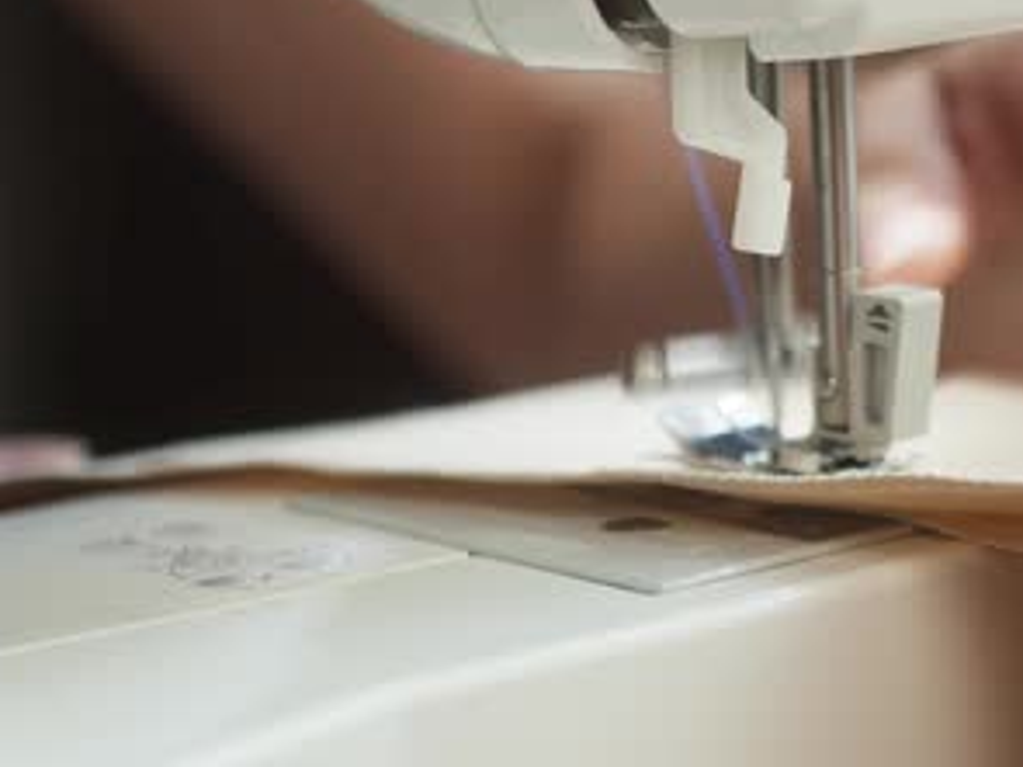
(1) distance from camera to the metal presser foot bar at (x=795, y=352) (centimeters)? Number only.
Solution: 54.0
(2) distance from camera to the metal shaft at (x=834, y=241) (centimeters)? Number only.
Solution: 50.5
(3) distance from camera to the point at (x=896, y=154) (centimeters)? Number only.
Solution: 61.8
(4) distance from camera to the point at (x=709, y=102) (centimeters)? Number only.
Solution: 49.0
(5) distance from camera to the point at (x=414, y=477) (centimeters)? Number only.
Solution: 53.2
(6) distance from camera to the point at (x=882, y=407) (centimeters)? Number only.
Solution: 50.5
